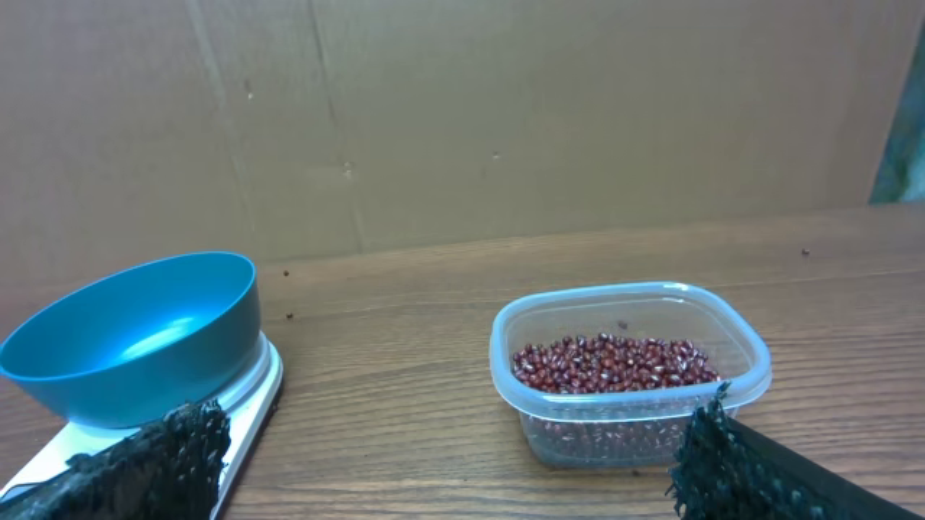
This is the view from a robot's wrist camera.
In the approach direction, what's the distance between the fingertips and the blue bowl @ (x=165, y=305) in m? Just the number. -> 0.289
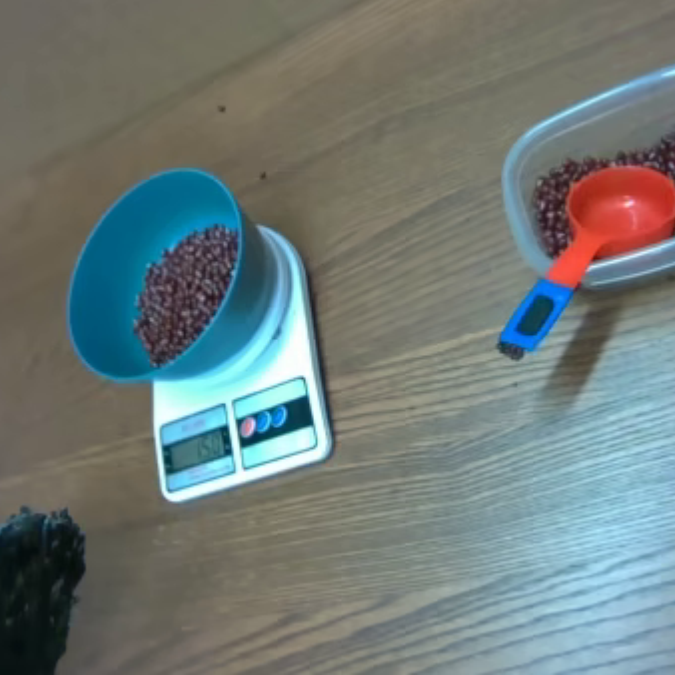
In the approach direction, what's the distance between the fingertips and the white scale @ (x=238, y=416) in m? Just the number. -> 0.351
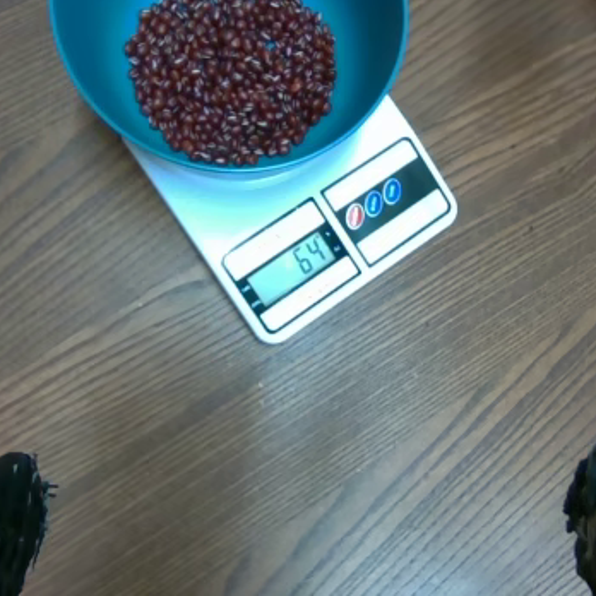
In the approach direction, what's the distance between the fingertips and the white scale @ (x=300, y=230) in m? Just the number. -> 0.245
